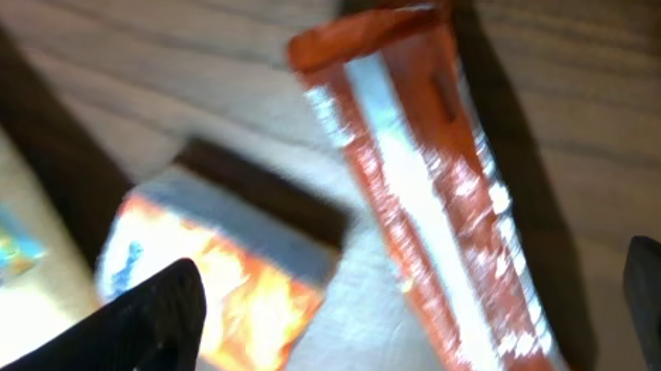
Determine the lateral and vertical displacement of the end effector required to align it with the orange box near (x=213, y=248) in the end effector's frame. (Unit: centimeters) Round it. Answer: 6 left; 3 down
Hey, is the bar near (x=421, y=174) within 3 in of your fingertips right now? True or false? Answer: True.
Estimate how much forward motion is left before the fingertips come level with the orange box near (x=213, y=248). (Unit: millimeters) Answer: 47
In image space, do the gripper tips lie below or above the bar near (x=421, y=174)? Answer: Below.
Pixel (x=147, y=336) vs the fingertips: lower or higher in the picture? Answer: Lower.
